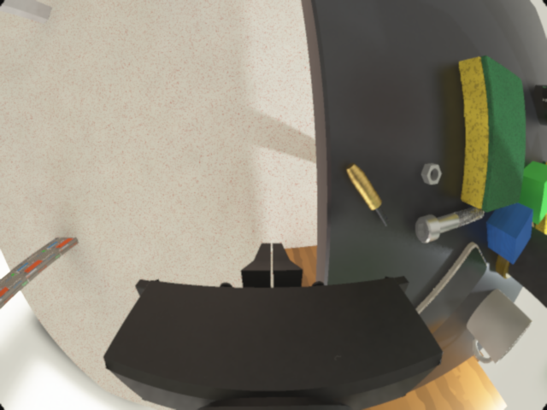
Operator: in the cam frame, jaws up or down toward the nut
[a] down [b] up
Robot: b
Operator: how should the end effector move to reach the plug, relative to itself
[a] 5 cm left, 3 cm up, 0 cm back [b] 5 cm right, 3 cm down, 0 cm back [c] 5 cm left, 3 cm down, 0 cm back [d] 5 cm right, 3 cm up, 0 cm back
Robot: d
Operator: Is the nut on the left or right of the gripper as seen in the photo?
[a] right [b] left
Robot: a
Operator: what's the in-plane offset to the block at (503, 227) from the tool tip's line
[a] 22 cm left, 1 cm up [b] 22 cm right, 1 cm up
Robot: b
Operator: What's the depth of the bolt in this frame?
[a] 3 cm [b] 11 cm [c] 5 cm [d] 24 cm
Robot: b
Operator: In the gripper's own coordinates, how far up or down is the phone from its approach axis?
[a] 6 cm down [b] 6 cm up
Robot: a
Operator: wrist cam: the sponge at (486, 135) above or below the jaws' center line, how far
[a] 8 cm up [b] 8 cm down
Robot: a
